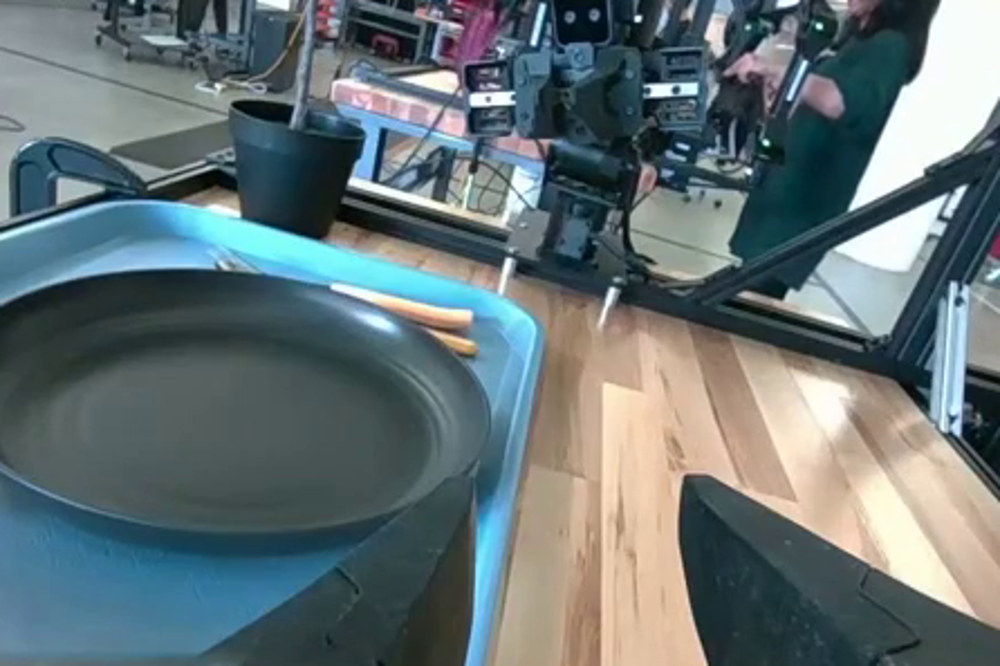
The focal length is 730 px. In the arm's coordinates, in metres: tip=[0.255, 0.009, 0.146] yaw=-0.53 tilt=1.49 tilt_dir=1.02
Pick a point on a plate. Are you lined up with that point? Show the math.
Plate: pixel (202, 402)
Where the gripper would land if it went straight down: below the picture
Gap right in the picture ~ -0.152 m
Gap up in the picture ~ 0.260 m
Picture right, in the arm's axes = (cos(yaw), sin(yaw)) = (cos(-0.53), sin(-0.53)) = (0.863, -0.506)
Picture up, in the arm's axes = (-sin(yaw), cos(yaw)) = (0.506, 0.863)
Move = gap right * picture right + gap up * picture up = -0.152 * (0.863, -0.506) + 0.260 * (0.506, 0.863) = (0.000, 0.301) m
Goal = tip + move = (0.255, 0.009) + (0.000, 0.301) = (0.255, 0.310) m
Distance to move = sqrt(0.000**2 + 0.301**2) = 0.301 m
Lined up (within 0.02 m)? 0.301 >= 0.02, so no
